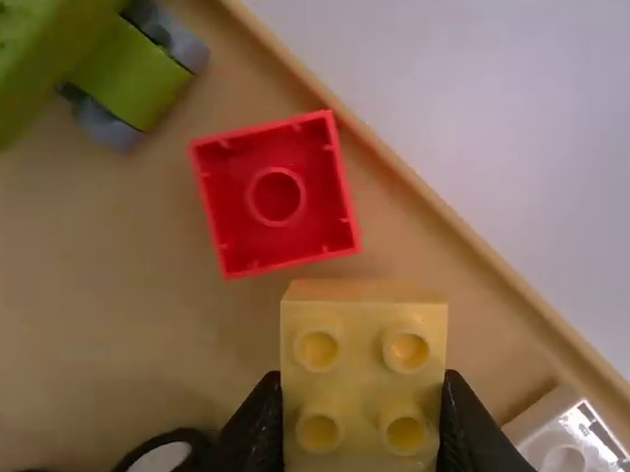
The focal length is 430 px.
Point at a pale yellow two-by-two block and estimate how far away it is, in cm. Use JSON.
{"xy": [362, 341], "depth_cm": 8.4}
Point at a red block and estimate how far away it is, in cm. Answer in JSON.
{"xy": [271, 180], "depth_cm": 10.1}
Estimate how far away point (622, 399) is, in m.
0.130
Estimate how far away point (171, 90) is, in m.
0.102
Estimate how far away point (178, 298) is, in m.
0.123
